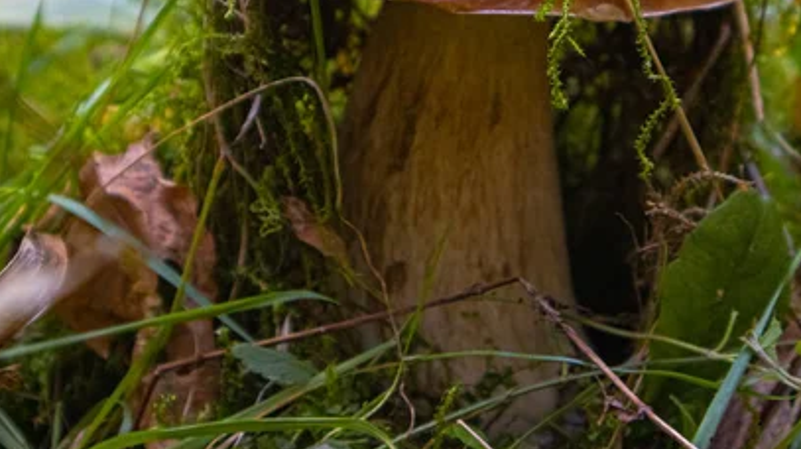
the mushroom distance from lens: 34.0 centimetres.
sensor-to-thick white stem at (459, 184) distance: 34.7 centimetres.
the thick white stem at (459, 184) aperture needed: 4.5 centimetres.
